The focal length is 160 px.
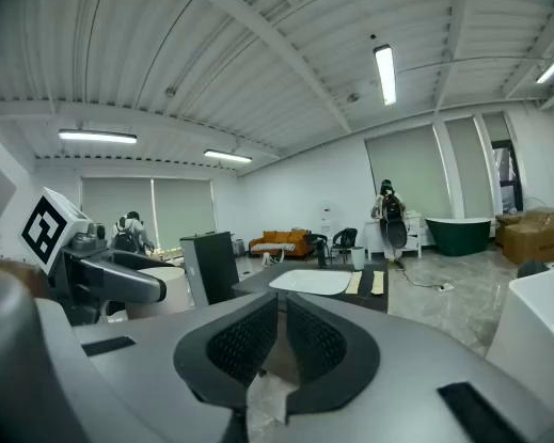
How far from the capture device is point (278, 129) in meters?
2.970

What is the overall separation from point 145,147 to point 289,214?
3.686 meters

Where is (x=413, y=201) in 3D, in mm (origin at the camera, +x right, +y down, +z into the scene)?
(2765, -377, 2638)

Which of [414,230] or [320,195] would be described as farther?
[320,195]

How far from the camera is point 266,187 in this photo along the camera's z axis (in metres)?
4.674

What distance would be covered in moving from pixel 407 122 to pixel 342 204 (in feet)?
7.559

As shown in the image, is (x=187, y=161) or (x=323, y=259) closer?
(x=323, y=259)

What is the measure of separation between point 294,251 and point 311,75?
3201 millimetres

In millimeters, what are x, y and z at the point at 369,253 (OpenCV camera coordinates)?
(1776, 637, 2815)

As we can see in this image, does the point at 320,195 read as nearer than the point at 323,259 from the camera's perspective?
No

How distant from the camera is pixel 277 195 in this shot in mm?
4475

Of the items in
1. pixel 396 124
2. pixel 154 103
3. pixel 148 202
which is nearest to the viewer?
pixel 154 103

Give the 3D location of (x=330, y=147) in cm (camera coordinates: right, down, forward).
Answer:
(125.5, -173.7, 346.2)

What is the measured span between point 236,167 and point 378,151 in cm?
407.9

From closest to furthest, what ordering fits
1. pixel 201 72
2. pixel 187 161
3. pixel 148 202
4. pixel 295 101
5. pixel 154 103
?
pixel 201 72, pixel 154 103, pixel 295 101, pixel 148 202, pixel 187 161

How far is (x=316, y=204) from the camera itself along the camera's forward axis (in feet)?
12.551

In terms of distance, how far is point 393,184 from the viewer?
2845 mm

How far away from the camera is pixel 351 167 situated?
10.672ft

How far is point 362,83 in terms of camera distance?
5.634 feet

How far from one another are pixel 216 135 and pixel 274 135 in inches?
48.93

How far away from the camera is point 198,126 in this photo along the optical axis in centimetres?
230.0

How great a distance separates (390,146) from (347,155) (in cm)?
95.8

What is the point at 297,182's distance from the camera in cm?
406.4
